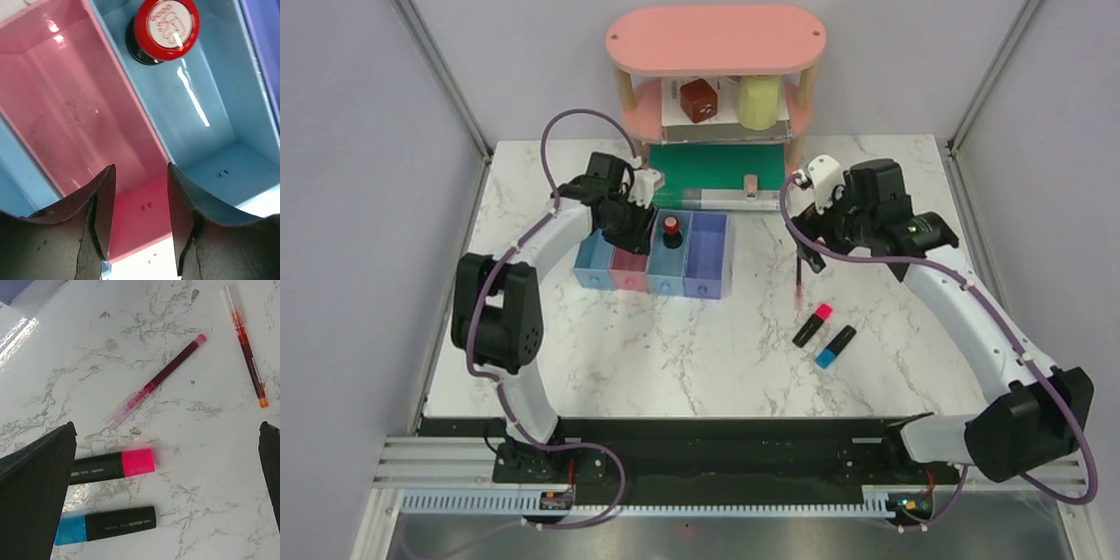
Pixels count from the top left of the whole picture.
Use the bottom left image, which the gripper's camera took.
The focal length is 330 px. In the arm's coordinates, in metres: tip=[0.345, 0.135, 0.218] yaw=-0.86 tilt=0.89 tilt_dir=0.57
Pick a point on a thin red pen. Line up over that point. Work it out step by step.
Thin red pen: pixel (155, 381)
Where the gripper would land: (137, 410)
Gap right in the picture ≈ 0.018 m
Gap up in the picture ≈ 0.030 m
Picture right, in the arm's axes = (cos(yaw), sin(yaw)) = (cos(-0.86), sin(-0.86)) = (0.652, -0.758)
Picture up, in the arm's axes = (-sin(yaw), cos(yaw)) = (0.758, 0.652)
Move = gap right · picture right + gap up · picture up = 0.018 · (0.652, -0.758) + 0.030 · (0.758, 0.652) = (0.034, 0.006) m
Target = tip + move = (0.345, 0.135) + (0.034, 0.006) = (0.379, 0.141) m
Distance to move = √(0.034² + 0.006²) = 0.035 m
Lined up before the move (within 0.02 m)? 0.035 ≥ 0.02, so no
